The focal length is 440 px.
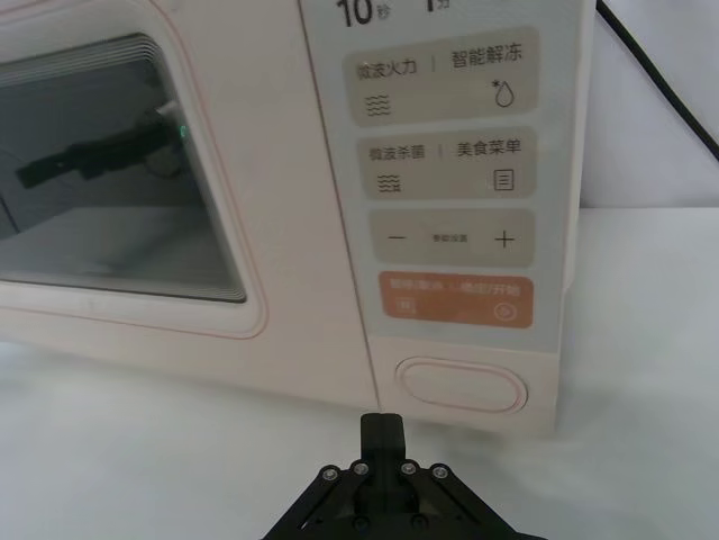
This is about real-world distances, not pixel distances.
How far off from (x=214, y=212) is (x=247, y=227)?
0.02 m

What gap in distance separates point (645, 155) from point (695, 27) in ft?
0.33

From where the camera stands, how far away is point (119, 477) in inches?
9.19

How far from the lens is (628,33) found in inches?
13.59

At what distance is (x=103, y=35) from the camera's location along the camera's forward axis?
171mm

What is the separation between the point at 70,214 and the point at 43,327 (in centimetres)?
11.7

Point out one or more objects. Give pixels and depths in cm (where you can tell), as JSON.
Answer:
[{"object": "black cable", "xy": [658, 84]}, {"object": "button", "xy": [461, 384], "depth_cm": 19.3}, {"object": "orange key", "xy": [454, 300], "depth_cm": 17.2}]

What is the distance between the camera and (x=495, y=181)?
0.14 m

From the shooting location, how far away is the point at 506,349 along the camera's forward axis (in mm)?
176

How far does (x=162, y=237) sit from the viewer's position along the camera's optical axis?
22.6cm

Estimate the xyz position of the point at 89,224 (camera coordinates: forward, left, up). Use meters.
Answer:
(0.244, 0.152, 0.029)

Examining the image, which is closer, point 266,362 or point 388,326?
point 388,326

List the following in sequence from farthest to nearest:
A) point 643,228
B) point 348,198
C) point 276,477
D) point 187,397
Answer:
point 643,228 > point 187,397 > point 276,477 > point 348,198

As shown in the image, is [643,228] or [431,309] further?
[643,228]

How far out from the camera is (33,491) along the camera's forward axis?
9.28 inches

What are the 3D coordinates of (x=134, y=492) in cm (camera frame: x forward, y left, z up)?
(22.4, 11.7, -11.0)

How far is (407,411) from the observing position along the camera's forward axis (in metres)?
0.22

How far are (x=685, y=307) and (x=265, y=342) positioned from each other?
0.852 ft
